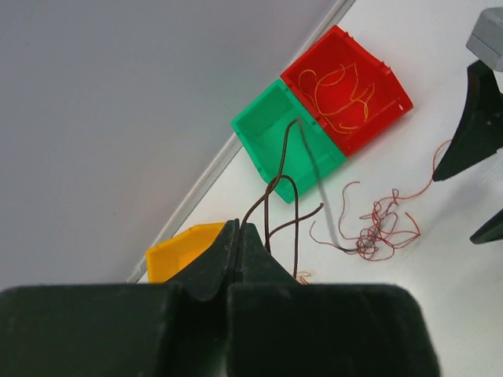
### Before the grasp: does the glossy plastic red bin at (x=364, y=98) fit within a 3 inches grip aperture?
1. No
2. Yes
1

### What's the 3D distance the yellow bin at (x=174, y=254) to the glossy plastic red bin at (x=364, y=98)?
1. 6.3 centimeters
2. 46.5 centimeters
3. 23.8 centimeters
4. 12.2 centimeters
2

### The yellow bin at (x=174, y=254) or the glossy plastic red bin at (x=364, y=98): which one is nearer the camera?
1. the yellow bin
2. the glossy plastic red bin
2

